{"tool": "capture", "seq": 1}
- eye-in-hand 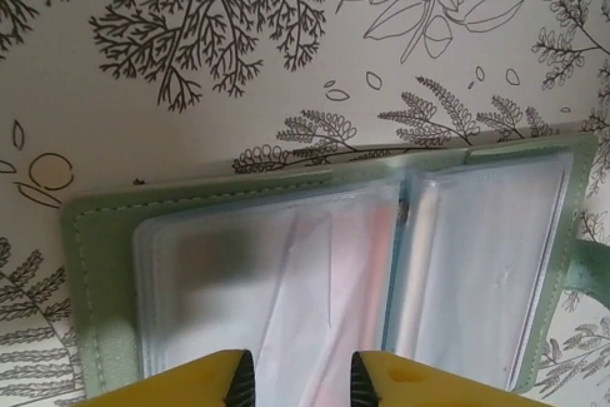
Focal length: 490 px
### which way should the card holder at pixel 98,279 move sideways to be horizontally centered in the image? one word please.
Right

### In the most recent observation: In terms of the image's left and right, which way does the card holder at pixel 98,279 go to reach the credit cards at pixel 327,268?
Right

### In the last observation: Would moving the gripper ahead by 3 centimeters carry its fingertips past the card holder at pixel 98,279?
Yes

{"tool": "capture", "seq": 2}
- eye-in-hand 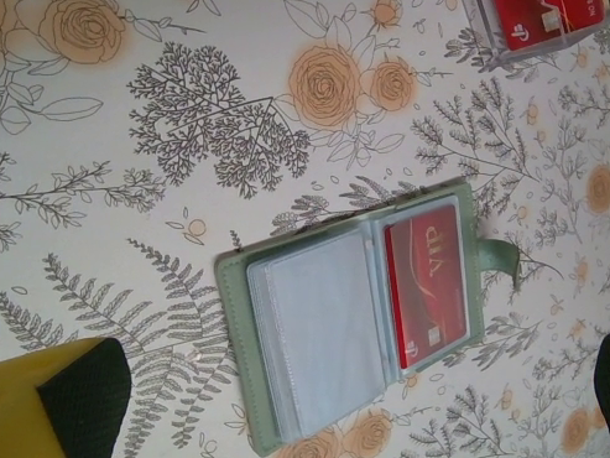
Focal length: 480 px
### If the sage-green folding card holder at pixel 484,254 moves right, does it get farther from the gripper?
Yes

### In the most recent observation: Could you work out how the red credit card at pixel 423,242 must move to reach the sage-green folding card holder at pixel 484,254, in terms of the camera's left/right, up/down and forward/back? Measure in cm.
Right 4 centimeters, down 1 centimeter, forward 4 centimeters

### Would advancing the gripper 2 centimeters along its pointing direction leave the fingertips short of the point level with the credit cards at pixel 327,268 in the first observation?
Yes

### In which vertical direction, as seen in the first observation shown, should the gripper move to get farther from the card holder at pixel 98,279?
Down

